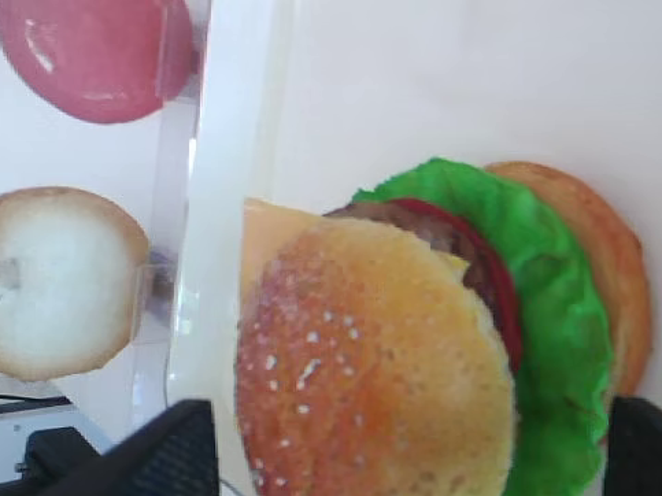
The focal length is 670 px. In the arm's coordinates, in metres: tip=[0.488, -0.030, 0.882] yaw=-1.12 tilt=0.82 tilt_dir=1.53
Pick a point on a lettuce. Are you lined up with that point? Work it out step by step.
Lettuce: pixel (562, 380)
Spot straight below the gripper: (502, 419)
Offset right in the picture ~ -0.007 m (as if seen from straight overhead; perspective puts the point's pixel right of the landing spot)
Offset up in the picture ~ 0.003 m
Picture right, in the arm's axes = (cos(yaw), sin(yaw)) = (cos(-1.12), sin(-1.12)) = (0.436, -0.900)
Picture up, in the arm's axes = (-sin(yaw), cos(yaw)) = (0.900, 0.436)
Move = offset right * picture right + offset up * picture up = -0.007 * (0.436, -0.900) + 0.003 * (0.900, 0.436) = (0.000, 0.008) m
Target = tip + move = (0.488, -0.030) + (0.000, 0.008) = (0.488, -0.022) m
Distance to move = sqrt(0.000**2 + 0.008**2) = 0.008 m
Lined up (within 0.02 m)? 0.008 < 0.02, so yes
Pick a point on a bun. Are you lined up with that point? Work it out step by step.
Bun: pixel (59, 322)
Spot straight below the gripper: (502, 419)
Offset right in the picture ~ -0.255 m
Offset up in the picture ~ 0.010 m
Picture right, in the arm's axes = (cos(yaw), sin(yaw)) = (cos(-1.12), sin(-1.12)) = (0.436, -0.900)
Picture up, in the arm's axes = (-sin(yaw), cos(yaw)) = (0.900, 0.436)
Move = offset right * picture right + offset up * picture up = -0.255 * (0.436, -0.900) + 0.010 * (0.900, 0.436) = (-0.102, 0.234) m
Target = tip + move = (0.488, -0.030) + (-0.102, 0.234) = (0.386, 0.204) m
Distance to move = sqrt((-0.102)**2 + 0.234**2) = 0.255 m
Lined up (within 0.02 m)? 0.255 >= 0.02, so no
